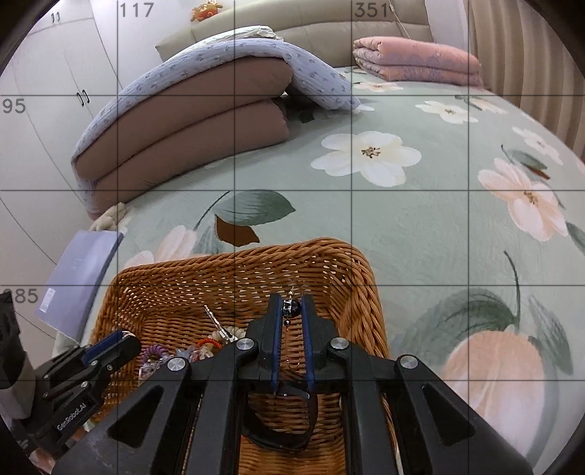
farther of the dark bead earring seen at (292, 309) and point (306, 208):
point (306, 208)
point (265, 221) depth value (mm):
298
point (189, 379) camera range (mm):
62
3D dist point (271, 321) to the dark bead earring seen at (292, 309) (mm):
25
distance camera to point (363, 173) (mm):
315
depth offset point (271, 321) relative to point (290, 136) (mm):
-362
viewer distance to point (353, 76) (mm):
856
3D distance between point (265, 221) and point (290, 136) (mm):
267
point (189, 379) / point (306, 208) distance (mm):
257
